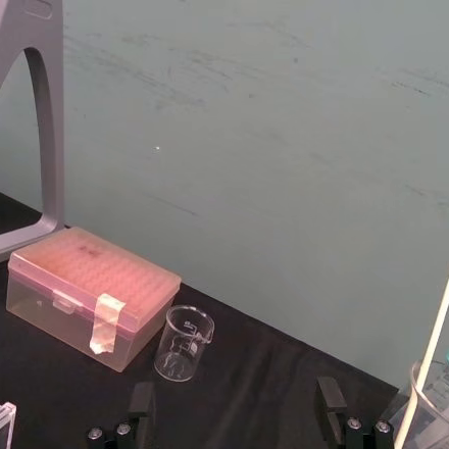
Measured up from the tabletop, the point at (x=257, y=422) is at 0cm.
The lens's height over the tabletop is 23cm.
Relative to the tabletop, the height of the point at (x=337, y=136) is 18cm.
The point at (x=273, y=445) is 0cm above the tabletop.
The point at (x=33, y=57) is 18cm above the tabletop.
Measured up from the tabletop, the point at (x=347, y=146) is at 18cm.
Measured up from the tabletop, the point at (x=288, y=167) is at 11cm.
